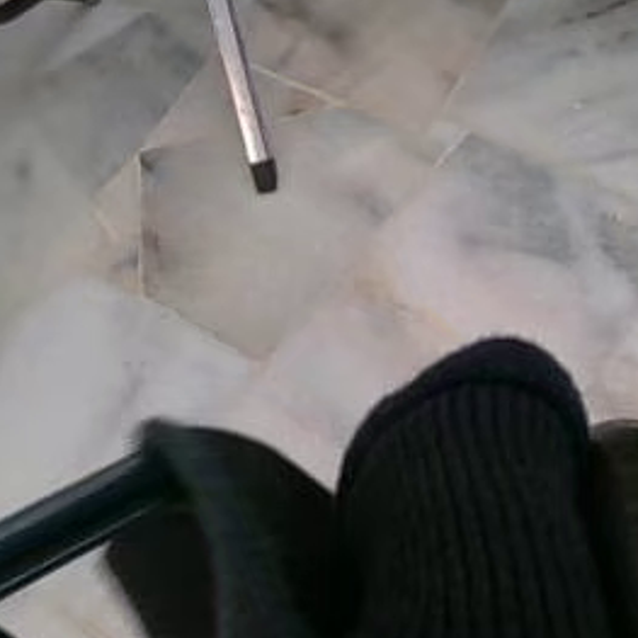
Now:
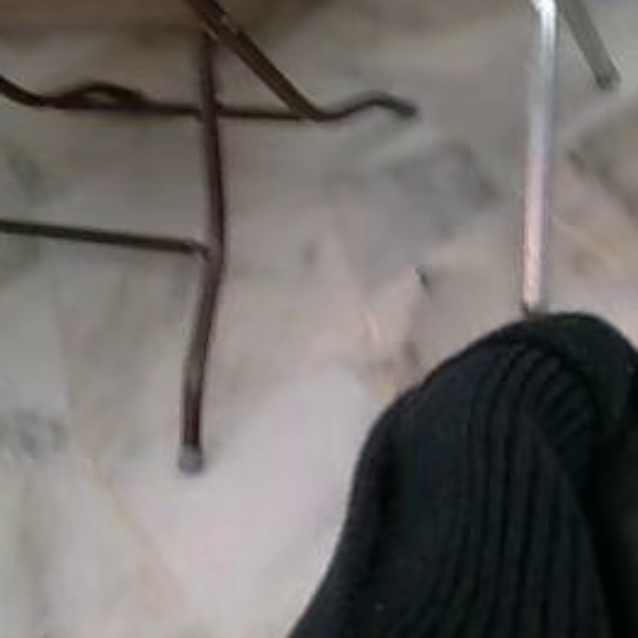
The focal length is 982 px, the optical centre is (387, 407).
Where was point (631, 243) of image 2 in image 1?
[342, 75]
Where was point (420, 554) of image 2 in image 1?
on the gripper
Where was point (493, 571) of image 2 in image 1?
on the gripper
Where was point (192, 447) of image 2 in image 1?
out of view
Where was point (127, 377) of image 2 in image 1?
out of view
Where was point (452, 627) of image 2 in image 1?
on the gripper
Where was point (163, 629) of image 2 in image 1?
out of view
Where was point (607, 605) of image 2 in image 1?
on the gripper
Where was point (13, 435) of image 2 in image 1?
out of view
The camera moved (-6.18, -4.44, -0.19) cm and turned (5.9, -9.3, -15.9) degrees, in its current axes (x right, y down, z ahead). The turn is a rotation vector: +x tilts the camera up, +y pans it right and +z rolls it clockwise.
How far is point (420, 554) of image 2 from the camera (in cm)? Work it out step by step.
In image 1: it moves with the camera, so can't triangulate
Estimated depth ≈ 6.5 cm
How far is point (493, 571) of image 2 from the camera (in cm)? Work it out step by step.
In image 1: it moves with the camera, so can't triangulate
Estimated depth ≈ 6.3 cm
